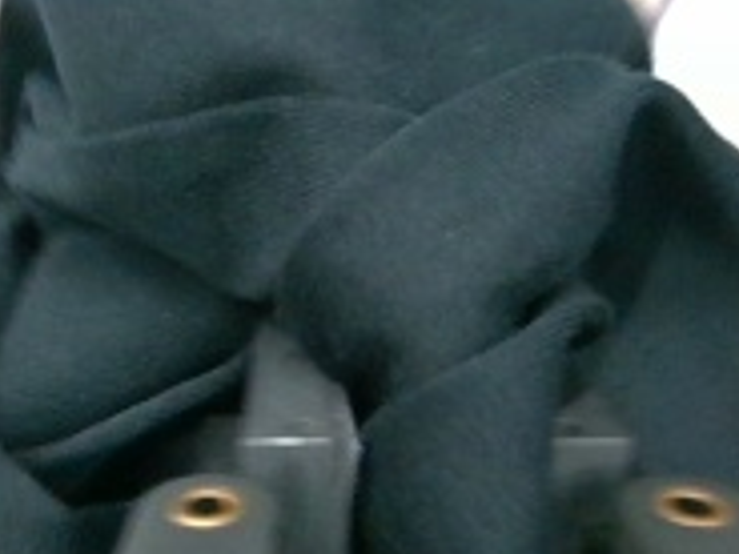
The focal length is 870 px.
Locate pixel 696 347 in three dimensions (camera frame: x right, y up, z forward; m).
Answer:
(0.049, -0.011, 0.133)

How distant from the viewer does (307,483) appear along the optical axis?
0.081 metres

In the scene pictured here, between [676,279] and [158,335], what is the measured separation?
0.079m

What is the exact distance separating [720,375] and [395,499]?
0.233 ft

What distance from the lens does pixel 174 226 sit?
0.100 meters

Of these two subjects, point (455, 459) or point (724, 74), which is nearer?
point (455, 459)

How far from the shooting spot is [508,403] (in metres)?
0.082

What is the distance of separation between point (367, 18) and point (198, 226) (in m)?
0.031

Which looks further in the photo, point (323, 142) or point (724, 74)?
point (724, 74)

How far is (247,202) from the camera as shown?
0.097 metres

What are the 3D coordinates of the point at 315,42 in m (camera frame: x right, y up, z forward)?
(-0.006, 0.026, 0.098)

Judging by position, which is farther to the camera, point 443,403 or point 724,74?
point 724,74

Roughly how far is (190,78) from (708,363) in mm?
86

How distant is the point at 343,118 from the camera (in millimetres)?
95

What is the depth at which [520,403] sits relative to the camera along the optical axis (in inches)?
3.23

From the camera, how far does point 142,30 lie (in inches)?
3.97

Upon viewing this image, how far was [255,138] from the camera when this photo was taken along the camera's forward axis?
0.096 metres
